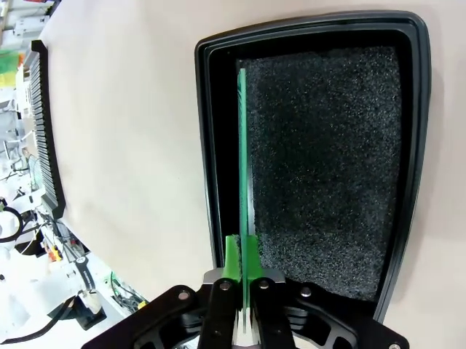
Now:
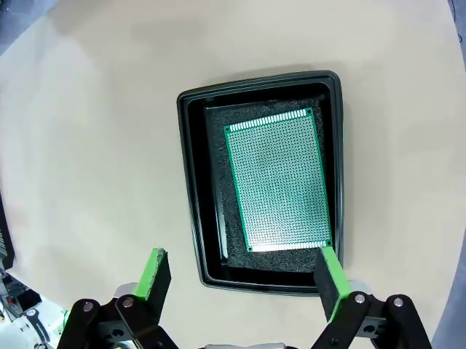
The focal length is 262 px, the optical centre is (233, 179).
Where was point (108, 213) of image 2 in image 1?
[139, 177]
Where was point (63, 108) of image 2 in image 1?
[100, 62]
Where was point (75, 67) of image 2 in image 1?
[109, 18]
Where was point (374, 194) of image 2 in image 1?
[462, 211]
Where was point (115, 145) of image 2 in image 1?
[144, 101]
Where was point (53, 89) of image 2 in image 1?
[92, 43]
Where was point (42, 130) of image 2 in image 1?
[84, 85]
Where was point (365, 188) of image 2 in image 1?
[452, 200]
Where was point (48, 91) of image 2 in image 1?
[88, 45]
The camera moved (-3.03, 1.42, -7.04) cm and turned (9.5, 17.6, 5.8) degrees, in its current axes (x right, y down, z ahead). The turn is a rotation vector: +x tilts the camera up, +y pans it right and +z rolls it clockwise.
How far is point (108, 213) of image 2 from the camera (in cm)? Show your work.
In image 1: (139, 177)
Lens distortion: too large to triangulate
Estimated depth ≈ 32.1 cm
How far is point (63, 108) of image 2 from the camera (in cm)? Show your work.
In image 1: (100, 62)
Lens distortion: too large to triangulate
Estimated depth ≈ 32.3 cm
